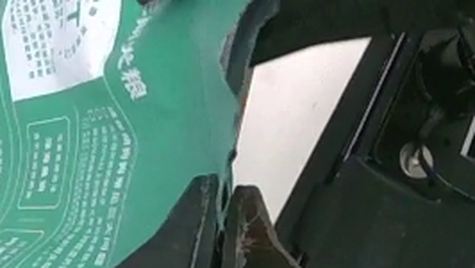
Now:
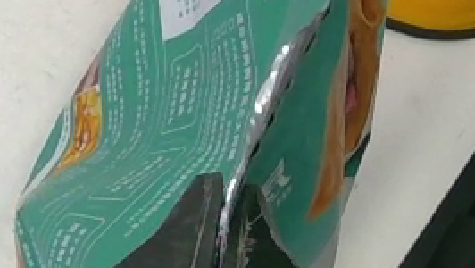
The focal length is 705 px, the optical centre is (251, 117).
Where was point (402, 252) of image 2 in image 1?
hidden
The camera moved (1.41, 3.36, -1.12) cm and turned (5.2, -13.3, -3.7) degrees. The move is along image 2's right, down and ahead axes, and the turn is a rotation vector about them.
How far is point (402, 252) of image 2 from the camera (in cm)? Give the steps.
Match in image 1: hidden, so can't triangulate
Estimated depth ≈ 49.6 cm
